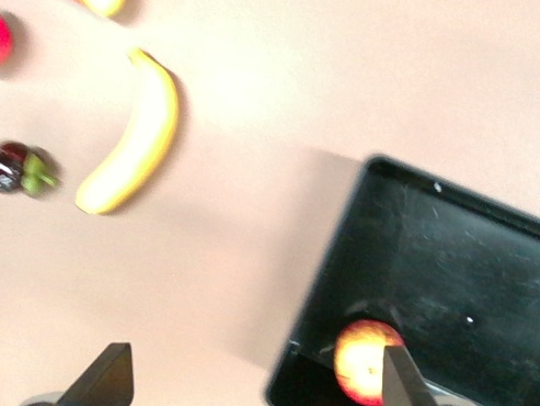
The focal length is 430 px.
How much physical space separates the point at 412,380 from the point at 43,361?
565mm

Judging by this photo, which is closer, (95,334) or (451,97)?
(451,97)

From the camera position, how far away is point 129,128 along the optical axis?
1.613 feet

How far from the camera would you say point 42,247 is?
0.535 meters

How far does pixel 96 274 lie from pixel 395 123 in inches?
15.27

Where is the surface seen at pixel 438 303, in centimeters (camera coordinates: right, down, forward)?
(17.2, 10.2, 42.6)

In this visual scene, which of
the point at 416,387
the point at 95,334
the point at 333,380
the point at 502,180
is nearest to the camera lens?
the point at 416,387

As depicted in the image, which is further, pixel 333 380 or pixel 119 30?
pixel 119 30

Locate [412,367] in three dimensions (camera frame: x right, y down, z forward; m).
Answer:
(0.045, 0.051, 0.130)

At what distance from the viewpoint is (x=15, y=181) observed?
485 mm

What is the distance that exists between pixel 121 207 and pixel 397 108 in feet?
1.078

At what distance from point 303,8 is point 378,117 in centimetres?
13.5

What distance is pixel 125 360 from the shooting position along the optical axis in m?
0.146

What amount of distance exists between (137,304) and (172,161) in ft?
0.579

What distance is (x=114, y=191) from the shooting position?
468mm

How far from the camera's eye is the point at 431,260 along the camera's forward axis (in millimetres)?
424

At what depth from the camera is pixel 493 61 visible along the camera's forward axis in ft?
1.291

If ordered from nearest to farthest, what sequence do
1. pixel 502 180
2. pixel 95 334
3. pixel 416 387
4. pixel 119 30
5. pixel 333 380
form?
pixel 416 387, pixel 502 180, pixel 333 380, pixel 119 30, pixel 95 334

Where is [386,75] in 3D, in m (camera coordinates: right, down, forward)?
(0.115, -0.127, 0.418)

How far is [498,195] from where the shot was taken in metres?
0.403

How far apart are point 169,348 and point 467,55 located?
0.452 meters

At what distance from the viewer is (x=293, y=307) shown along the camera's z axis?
1.523ft

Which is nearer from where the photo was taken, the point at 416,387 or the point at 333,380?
the point at 416,387
